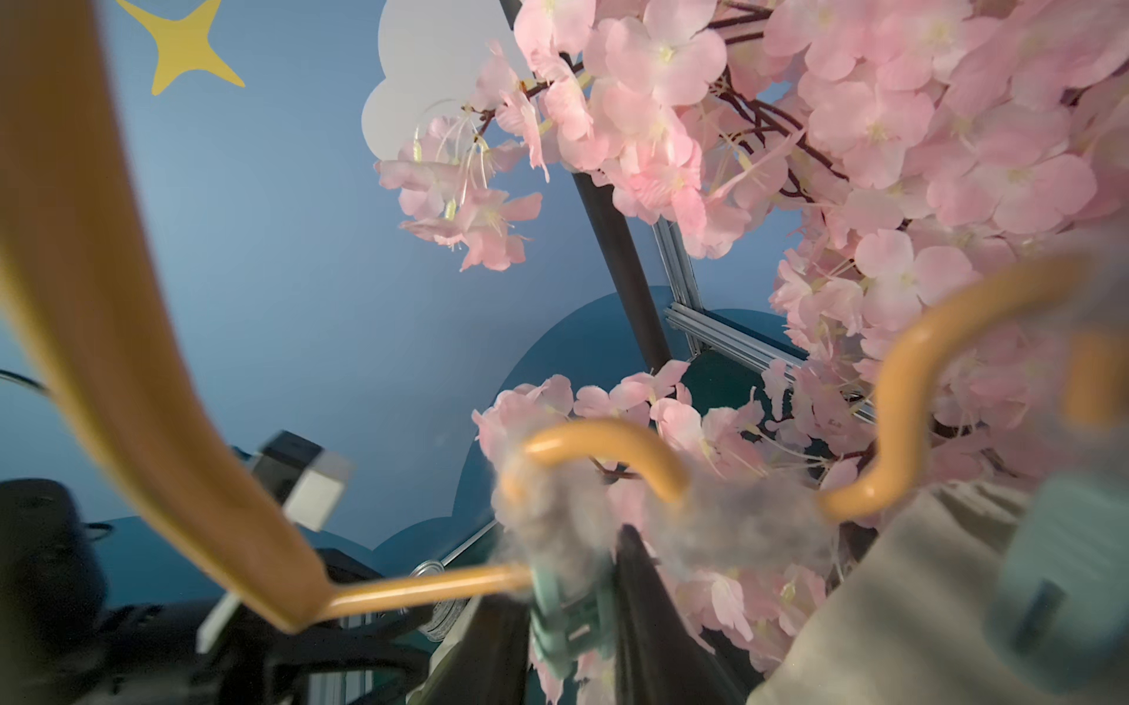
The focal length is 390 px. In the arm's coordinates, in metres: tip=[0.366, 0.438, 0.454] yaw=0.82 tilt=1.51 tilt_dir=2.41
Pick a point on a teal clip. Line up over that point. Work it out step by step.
Teal clip: at (568, 623)
Where the gripper would land: (567, 556)
Error right in the image: about 0.003 m
Error up in the image: about -0.018 m
Image right, in the arm's axes = (cos(yaw), sin(yaw)) = (cos(0.82), sin(0.82)) = (0.682, 0.731)
Image up, in the arm's axes = (-sin(yaw), cos(yaw)) = (-0.731, 0.682)
Move = error right * image right + error up * image up = 0.003 * (0.682, 0.731) + (-0.018) * (-0.731, 0.682) = (0.015, -0.010) m
New position = tip + move = (0.366, 0.438) + (0.015, -0.010) = (0.381, 0.428) m
Distance to move = sqrt(0.015^2 + (-0.010)^2) = 0.018 m
Lined up already (within 0.02 m)? 0.018 < 0.02, so yes
